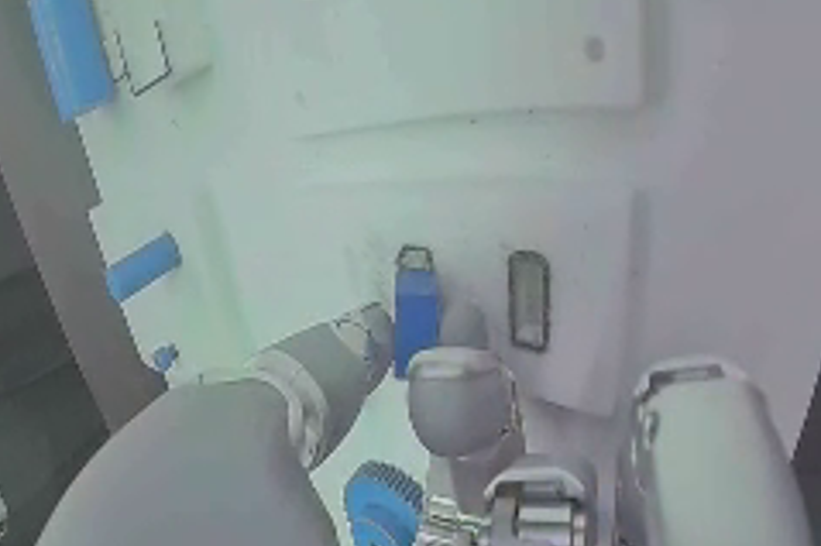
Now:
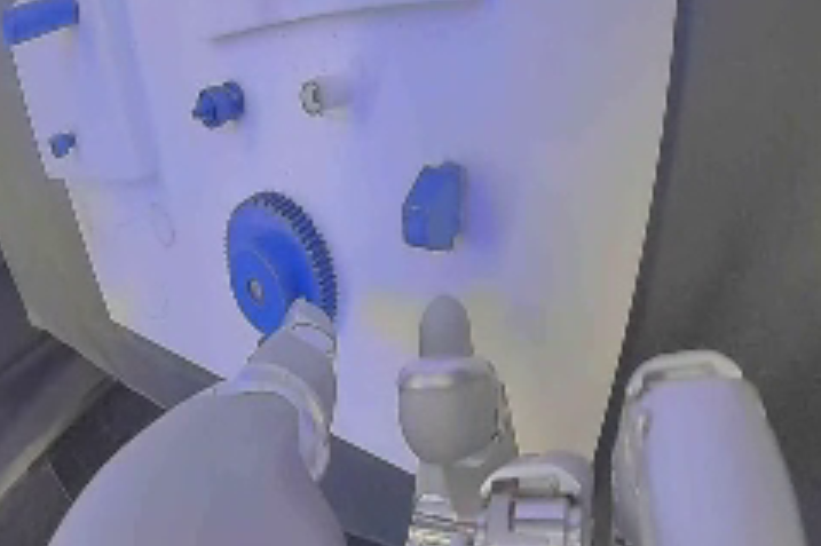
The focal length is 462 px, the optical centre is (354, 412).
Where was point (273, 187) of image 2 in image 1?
[395, 465]
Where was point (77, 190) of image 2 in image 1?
[173, 374]
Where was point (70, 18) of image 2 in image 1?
[171, 264]
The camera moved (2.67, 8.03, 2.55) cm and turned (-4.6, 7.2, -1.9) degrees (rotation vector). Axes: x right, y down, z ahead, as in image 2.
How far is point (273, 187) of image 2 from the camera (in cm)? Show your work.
Same point in image 1: (395, 465)
Lens distortion: too large to triangulate
Estimated depth ≈ 18.8 cm
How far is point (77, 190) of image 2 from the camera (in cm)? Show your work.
Same point in image 1: (173, 374)
Lens distortion: too large to triangulate
Estimated depth ≈ 30.6 cm
